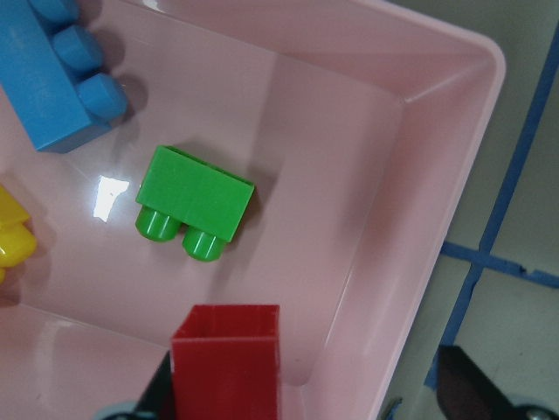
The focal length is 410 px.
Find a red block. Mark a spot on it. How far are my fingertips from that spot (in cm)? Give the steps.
Where the fingertips would meet: at (311, 356), depth ≈ 16.0 cm
Red block: at (225, 346), depth ≈ 12.0 cm
Ahead = object depth - fingertip depth = 12.0 - 16.0 = -4.0 cm
Right of the fingertips ≈ -2.8 cm
Down from the fingertips ≈ -1.8 cm
Total distance = √(ahead² + right² + down²) = √((-4.0)² + (-2.8)² + (-1.8)²) = 5.2 cm
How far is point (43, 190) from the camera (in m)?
0.279
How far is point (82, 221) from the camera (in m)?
0.283
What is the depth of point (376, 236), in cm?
26.5
